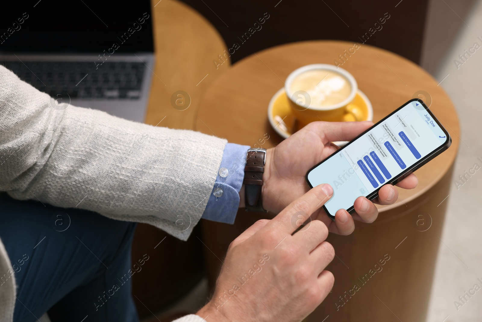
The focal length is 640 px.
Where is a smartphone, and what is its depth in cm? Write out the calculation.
Location: (381, 156)
Edges: (310, 186), (437, 120)
Span in pixels = √((437 - 310)² + (186 - 120)²) = 143 px
Actual span ≈ 14.8 cm
Depth = focal length × actual span / span in pixels = 640 × 14.8 / 143 = 66.2 cm
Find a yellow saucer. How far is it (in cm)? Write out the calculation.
Location: (291, 123)
Edges: (268, 116), (372, 107)
Span in pixels = √((372 - 268)² + (116 - 107)²) = 104 px
Actual span ≈ 12.9 cm
Depth = focal length × actual span / span in pixels = 640 × 12.9 / 104 = 79.4 cm
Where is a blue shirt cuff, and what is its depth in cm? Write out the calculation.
Location: (227, 185)
Edges: (218, 221), (238, 145)
Span in pixels = √((238 - 218)² + (221 - 145)²) = 79 px
Actual span ≈ 8.6 cm
Depth = focal length × actual span / span in pixels = 640 × 8.6 / 79 = 69.7 cm
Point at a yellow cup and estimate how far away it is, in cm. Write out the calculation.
Location: (308, 103)
Edges: (288, 97), (355, 94)
Span in pixels = √((355 - 288)² + (97 - 94)²) = 67 px
Actual span ≈ 8.0 cm
Depth = focal length × actual span / span in pixels = 640 × 8.0 / 67 = 76.4 cm
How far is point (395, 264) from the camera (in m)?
0.73
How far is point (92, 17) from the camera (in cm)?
89.2
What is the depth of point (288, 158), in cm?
69.0
